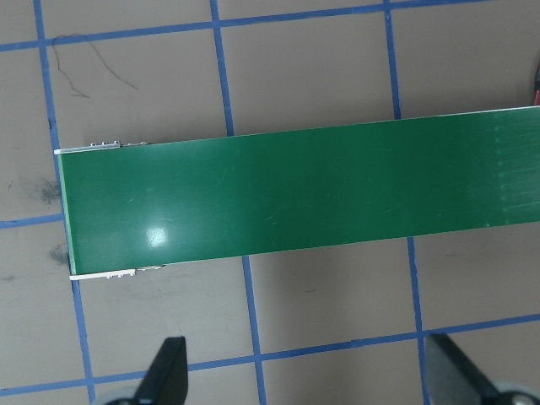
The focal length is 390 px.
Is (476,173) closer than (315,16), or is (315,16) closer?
(476,173)

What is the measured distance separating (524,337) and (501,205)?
9.22 inches

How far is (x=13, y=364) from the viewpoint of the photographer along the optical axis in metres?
0.546

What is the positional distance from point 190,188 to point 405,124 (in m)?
0.278

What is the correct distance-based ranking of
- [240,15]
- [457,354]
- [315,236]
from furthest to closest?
[240,15], [315,236], [457,354]

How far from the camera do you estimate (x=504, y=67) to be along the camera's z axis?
566 mm

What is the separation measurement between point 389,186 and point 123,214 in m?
0.329

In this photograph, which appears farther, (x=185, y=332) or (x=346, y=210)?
(x=185, y=332)

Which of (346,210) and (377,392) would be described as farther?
(377,392)

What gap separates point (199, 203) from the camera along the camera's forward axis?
1.568 feet

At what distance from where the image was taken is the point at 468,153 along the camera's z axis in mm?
491

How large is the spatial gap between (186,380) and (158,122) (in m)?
0.457

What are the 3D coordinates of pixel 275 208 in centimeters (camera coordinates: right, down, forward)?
(0.1, 1.1, 48.2)

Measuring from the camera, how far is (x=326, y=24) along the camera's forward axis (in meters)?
0.551

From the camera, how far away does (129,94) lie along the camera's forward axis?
0.542 meters

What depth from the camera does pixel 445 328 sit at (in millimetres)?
575

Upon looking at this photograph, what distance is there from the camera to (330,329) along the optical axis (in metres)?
0.566

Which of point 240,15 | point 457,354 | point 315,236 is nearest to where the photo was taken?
point 457,354

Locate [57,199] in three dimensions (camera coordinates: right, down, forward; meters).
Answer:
(-0.302, -0.001, 0.542)

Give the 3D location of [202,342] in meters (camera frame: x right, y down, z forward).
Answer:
(-0.104, 0.203, 0.558)

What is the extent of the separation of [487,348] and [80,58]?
0.720m

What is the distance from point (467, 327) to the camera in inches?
22.70

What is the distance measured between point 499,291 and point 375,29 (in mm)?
425
